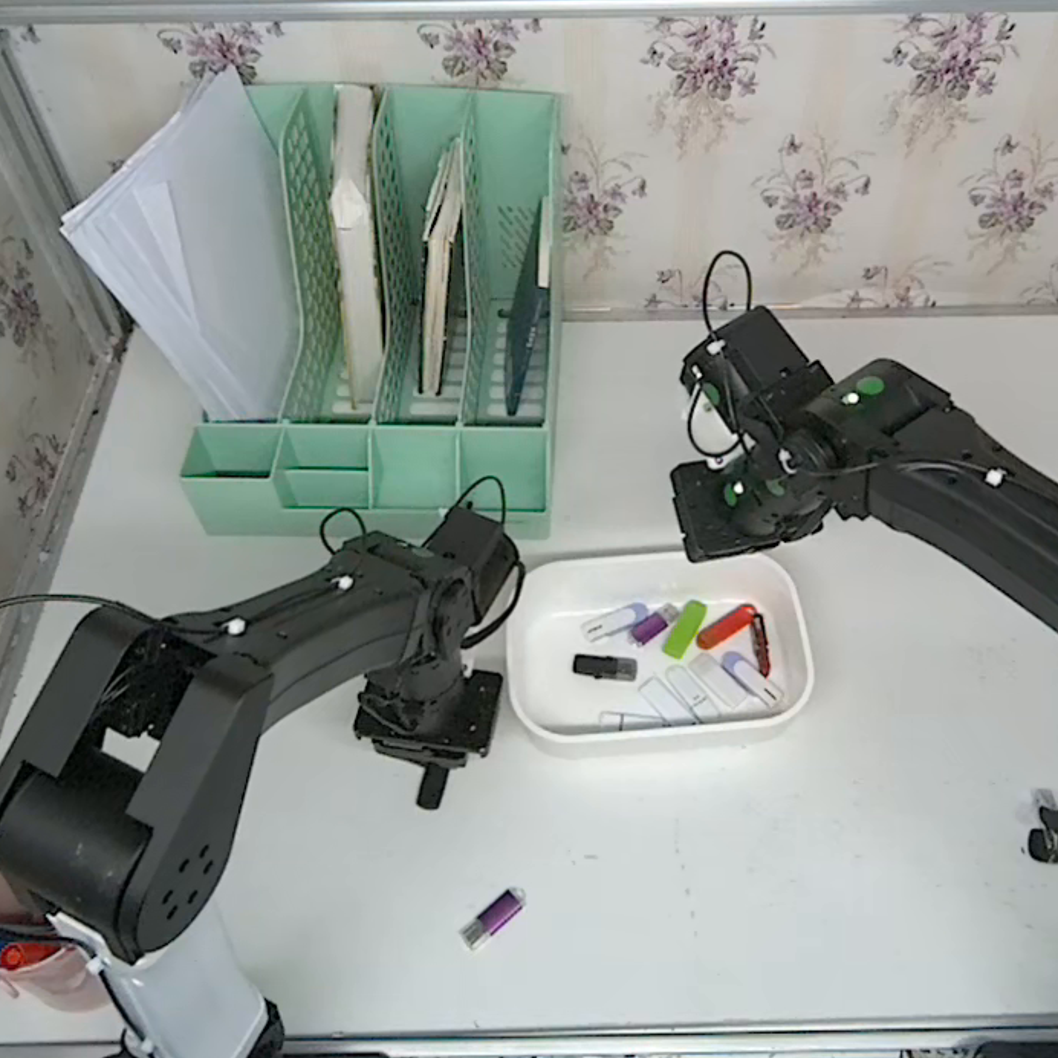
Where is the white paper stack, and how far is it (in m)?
(220, 289), 0.994 m
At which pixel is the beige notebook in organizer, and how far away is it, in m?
(439, 286), 1.034 m
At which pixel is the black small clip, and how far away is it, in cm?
(1046, 843), 86.1 cm
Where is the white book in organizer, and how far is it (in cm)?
(361, 291), 101.1 cm
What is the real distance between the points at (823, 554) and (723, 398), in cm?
32.6
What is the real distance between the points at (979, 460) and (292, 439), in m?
0.663
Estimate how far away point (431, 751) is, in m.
0.818
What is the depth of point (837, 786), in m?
0.905
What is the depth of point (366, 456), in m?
1.018
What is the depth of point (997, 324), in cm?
124.2
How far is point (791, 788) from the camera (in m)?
0.904
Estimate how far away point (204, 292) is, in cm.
99.0
